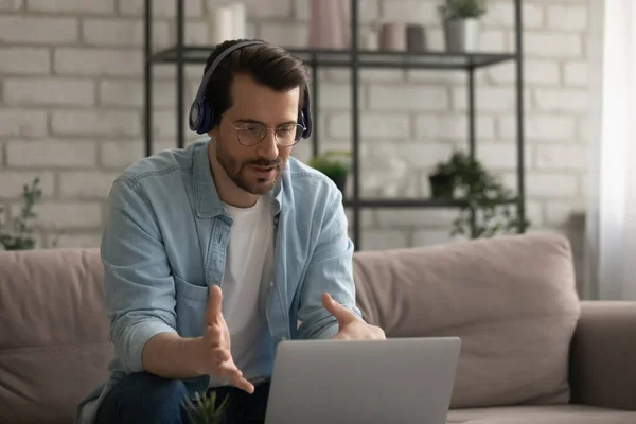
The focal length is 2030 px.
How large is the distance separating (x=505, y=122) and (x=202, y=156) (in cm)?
329

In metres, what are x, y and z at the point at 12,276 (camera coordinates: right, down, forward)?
(-0.68, 0.14, 4.50)

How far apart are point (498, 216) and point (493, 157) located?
217 millimetres

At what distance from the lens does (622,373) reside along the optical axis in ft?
15.6

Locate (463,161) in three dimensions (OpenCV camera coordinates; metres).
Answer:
(0.47, -0.16, 6.52)

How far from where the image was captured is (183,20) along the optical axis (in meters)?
6.39

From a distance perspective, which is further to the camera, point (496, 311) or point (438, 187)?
point (438, 187)

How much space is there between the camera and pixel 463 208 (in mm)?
6458

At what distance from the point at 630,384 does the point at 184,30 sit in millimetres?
2367

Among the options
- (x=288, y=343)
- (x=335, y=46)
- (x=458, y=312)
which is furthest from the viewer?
(x=335, y=46)

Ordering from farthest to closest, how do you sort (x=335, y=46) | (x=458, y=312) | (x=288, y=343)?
(x=335, y=46), (x=458, y=312), (x=288, y=343)

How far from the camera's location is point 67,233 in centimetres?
633

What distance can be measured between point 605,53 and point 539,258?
171cm

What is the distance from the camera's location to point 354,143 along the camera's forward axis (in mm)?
6203

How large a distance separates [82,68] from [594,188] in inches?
68.3

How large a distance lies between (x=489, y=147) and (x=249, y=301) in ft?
10.9

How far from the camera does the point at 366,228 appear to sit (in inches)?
271

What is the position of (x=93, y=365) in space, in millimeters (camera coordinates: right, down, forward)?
(-492, 336, 4468)

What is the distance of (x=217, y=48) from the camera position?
3.81 meters

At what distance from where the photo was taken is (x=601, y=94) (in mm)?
6629

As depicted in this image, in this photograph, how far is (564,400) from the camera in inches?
193

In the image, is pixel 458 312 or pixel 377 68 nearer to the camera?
pixel 458 312

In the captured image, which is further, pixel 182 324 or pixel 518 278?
pixel 518 278
